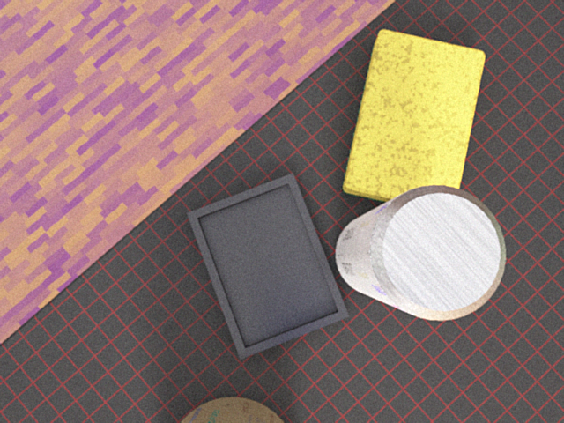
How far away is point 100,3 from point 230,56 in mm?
355

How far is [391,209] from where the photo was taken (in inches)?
7.41

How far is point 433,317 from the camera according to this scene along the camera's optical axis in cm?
18.5

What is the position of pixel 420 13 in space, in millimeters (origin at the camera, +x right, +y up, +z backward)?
(96, 137, -334)

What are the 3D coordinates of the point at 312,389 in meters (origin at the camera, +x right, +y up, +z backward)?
(0.020, -0.114, -0.309)

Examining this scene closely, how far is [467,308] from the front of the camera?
18.4 cm

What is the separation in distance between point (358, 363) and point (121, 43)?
1.111 metres

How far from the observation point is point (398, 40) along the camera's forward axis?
1.006 feet

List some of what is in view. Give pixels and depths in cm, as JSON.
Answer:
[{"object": "sponge", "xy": [412, 116], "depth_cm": 30.2}]

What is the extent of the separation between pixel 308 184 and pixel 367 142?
0.160 feet

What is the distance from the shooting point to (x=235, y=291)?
313 mm

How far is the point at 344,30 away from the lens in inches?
46.90

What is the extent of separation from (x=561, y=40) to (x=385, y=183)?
0.548ft

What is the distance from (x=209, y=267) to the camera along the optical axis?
1.005 ft

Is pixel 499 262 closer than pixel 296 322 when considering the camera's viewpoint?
Yes

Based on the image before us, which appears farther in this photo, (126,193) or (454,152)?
(126,193)

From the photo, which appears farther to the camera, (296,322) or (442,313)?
(296,322)

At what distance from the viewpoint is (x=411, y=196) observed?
0.617 feet
